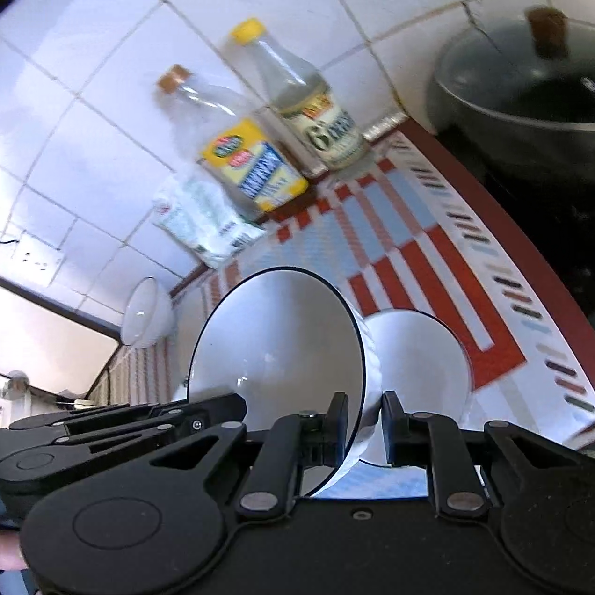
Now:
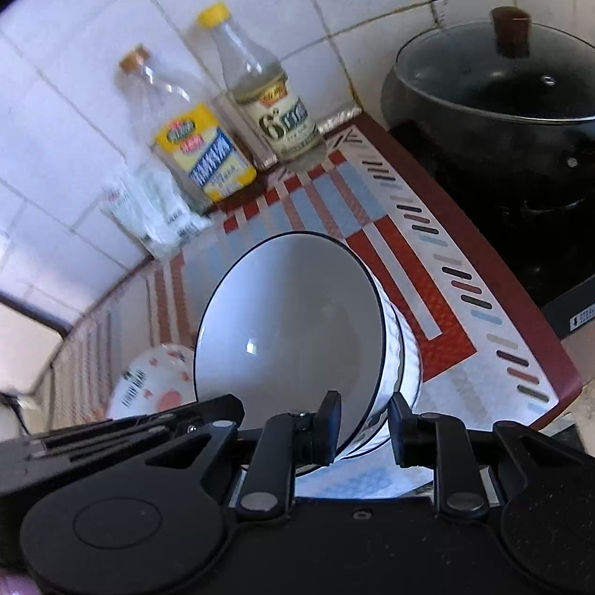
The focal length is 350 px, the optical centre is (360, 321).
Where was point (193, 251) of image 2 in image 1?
[247, 261]
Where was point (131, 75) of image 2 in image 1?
[172, 94]
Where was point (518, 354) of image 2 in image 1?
[566, 364]
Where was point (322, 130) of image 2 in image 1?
[368, 137]
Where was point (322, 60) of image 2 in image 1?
[363, 67]
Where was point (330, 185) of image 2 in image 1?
[381, 194]
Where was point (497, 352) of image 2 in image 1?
[546, 363]
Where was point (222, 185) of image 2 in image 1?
[274, 196]
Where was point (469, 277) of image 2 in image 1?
[519, 286]
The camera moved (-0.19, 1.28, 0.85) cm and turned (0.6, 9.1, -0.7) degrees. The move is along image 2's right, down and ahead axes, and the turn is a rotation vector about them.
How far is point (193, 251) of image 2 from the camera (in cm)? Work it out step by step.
In image 1: (247, 261)
Lens distortion: too large to triangulate
Depth ≈ 43.0 cm
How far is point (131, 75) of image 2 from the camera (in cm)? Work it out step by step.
In image 1: (172, 94)
Lens distortion: too large to triangulate
Depth ≈ 23.5 cm
